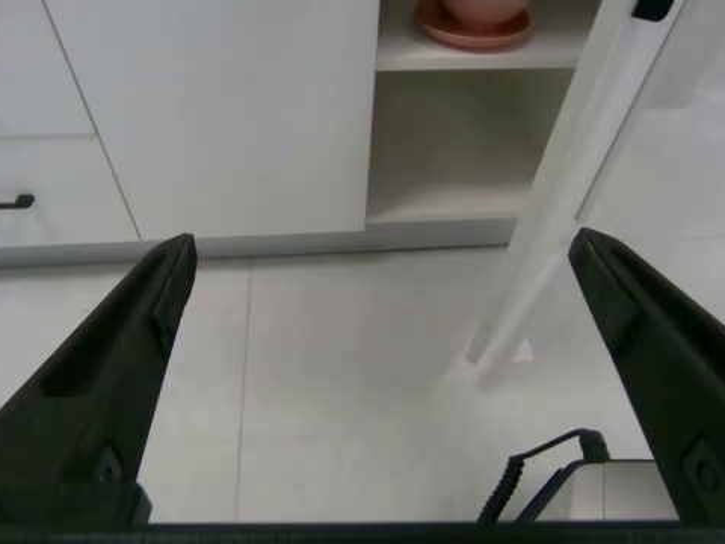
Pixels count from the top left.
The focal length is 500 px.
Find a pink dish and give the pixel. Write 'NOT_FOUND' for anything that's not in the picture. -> [476, 23]
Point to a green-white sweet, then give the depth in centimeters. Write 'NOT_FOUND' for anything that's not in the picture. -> NOT_FOUND
